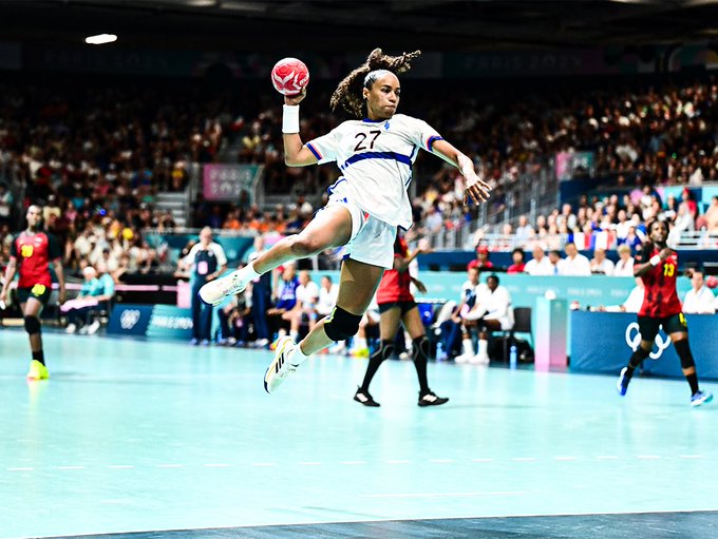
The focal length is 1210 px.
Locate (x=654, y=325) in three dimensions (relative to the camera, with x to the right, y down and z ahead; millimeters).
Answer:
(3286, 623, 13492)

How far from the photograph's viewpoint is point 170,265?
1282 inches

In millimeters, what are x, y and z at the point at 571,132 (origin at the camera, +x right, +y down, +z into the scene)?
(6222, -4014, 35438)

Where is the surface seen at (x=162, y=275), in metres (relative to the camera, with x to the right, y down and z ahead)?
(-4.81, 0.15, 29.61)

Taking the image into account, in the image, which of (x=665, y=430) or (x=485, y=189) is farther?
(x=665, y=430)

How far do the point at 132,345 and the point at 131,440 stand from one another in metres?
13.5

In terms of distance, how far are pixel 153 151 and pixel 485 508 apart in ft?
114

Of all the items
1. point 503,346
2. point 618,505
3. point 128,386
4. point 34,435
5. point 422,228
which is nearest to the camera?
point 618,505

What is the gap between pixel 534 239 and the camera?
25844mm

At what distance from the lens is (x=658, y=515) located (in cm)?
684

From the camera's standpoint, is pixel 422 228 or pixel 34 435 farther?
pixel 422 228

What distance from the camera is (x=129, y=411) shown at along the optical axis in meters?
11.8

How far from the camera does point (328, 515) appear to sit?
671cm

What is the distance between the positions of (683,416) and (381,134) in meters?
5.60

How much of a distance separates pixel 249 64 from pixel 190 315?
69.2ft

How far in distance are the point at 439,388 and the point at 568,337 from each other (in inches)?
230

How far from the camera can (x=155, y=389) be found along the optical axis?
46.9 ft

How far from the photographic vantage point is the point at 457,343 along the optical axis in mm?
20953

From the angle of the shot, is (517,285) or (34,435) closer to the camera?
(34,435)

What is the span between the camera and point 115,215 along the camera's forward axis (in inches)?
1430

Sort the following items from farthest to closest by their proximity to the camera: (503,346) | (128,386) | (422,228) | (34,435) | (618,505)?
(422,228)
(503,346)
(128,386)
(34,435)
(618,505)

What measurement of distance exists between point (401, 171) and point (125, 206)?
29.6 meters

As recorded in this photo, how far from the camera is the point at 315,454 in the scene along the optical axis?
9211 millimetres
